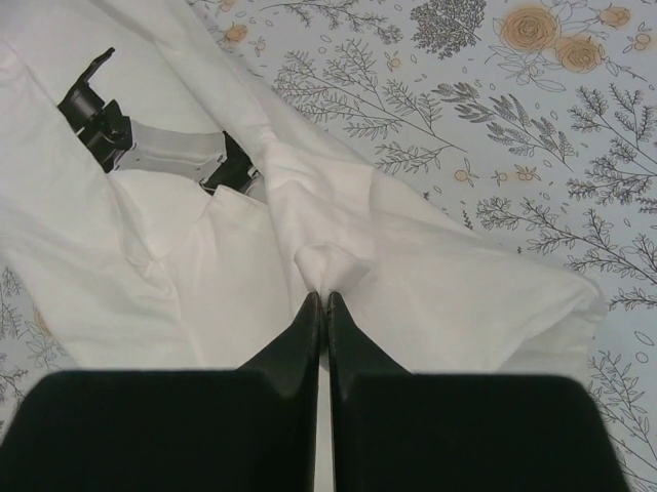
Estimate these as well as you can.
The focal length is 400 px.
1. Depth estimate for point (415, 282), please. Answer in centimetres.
About 23.0 centimetres.
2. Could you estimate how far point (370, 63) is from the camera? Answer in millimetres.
Close to 317 millimetres.
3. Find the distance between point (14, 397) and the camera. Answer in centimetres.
Roughly 31.1 centimetres from the viewpoint.
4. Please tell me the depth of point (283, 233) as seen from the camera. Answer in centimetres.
Roughly 21.4 centimetres from the viewpoint.
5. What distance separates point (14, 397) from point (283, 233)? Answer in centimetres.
~27.2 centimetres
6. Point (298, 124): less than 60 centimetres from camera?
Yes
